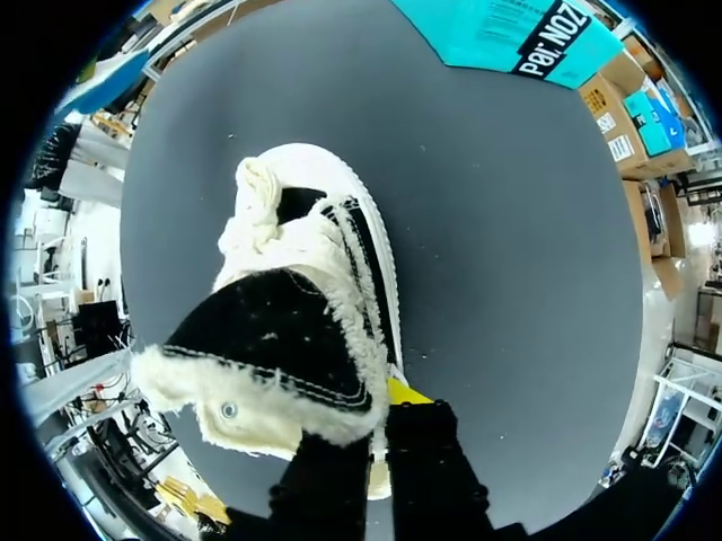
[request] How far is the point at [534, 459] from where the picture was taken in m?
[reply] 0.183 meters
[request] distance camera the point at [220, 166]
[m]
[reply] 0.170 meters
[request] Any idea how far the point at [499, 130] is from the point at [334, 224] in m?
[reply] 0.189 meters
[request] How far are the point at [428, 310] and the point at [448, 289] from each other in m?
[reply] 0.022 meters
